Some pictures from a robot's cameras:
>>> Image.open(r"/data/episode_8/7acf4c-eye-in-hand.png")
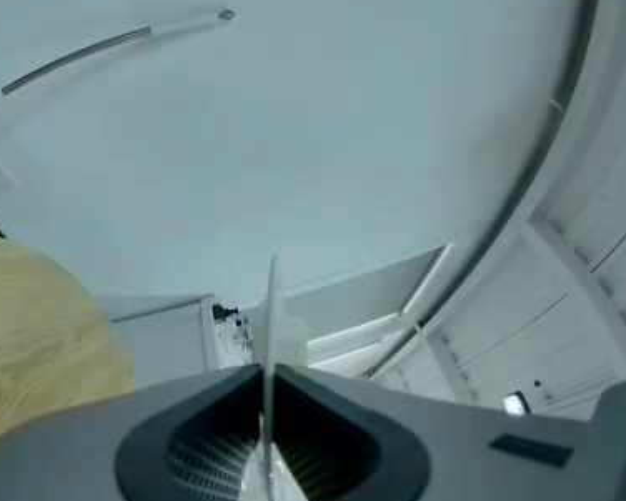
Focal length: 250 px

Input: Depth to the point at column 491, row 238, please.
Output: I'd estimate 182.2 centimetres.
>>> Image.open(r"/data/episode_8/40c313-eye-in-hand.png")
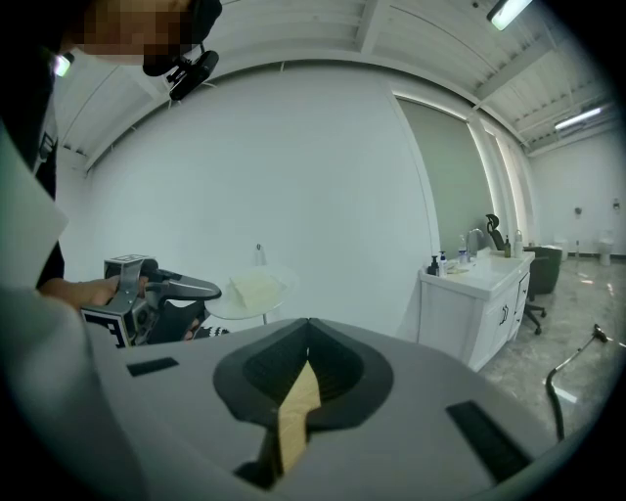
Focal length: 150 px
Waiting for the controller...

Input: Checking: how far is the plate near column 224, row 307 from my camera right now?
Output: That's 17.5 centimetres.
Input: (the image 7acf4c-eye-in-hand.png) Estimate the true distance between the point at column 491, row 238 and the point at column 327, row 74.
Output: Somewhere around 189.2 centimetres.
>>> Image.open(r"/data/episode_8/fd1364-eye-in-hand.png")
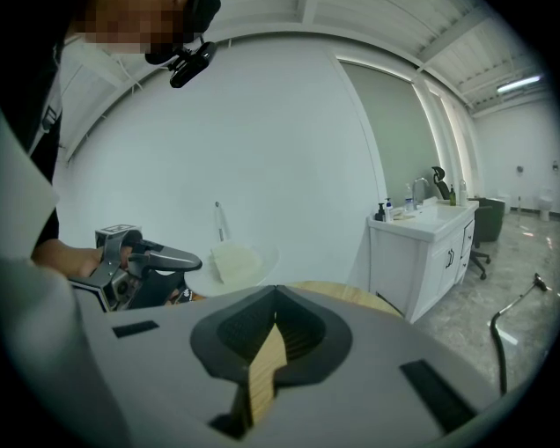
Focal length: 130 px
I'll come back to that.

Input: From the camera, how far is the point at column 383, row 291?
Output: 78.6 centimetres.
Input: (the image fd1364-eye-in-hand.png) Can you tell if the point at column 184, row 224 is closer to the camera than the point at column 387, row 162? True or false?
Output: True
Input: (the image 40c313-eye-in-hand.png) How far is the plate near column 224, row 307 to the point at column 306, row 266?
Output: About 66.4 centimetres.
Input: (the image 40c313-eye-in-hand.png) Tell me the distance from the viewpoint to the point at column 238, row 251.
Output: The depth is 81.7 centimetres.
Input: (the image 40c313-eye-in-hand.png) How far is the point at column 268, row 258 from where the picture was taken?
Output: Roughly 82.4 centimetres.
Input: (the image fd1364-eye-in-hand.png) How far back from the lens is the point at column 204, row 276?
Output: I'd estimate 16.5 centimetres.
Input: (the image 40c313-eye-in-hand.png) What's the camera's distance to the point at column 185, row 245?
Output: Roughly 80.0 centimetres.
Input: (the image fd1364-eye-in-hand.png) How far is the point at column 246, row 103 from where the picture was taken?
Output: Depth: 71.0 centimetres.
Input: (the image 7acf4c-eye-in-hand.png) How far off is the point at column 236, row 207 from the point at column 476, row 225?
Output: ~157.4 centimetres
